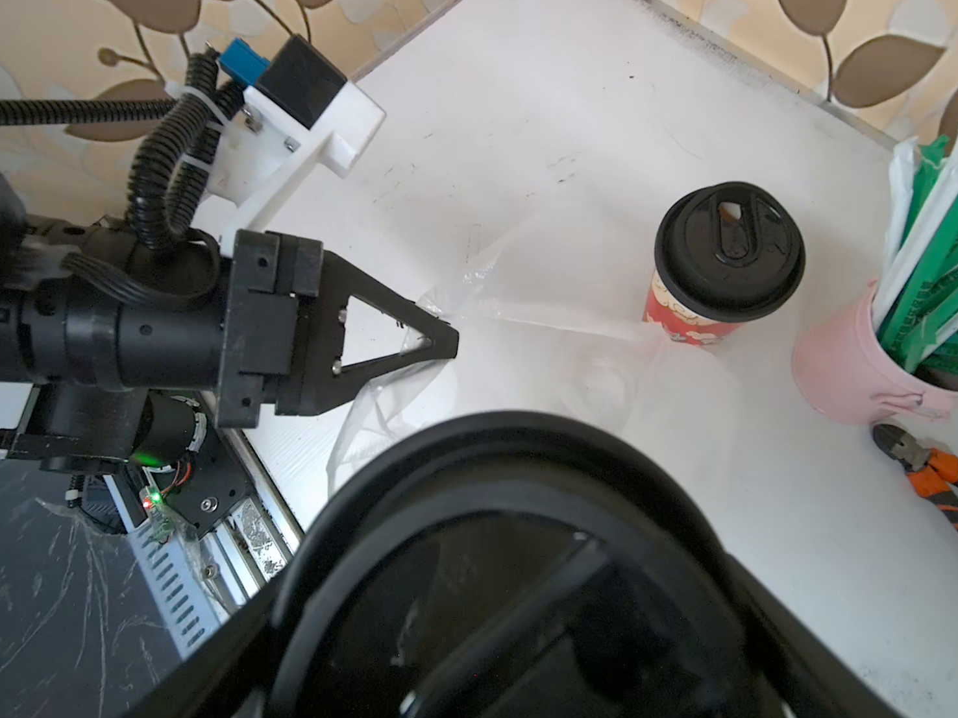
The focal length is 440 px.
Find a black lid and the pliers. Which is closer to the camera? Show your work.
Black lid: at (729, 264), depth ≈ 26.2 cm
Pliers: at (933, 469), depth ≈ 35.8 cm
Comparison: 26.2 < 35.8
Closer to the camera: black lid
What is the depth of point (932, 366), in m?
0.330
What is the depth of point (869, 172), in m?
0.469
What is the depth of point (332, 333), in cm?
19.5
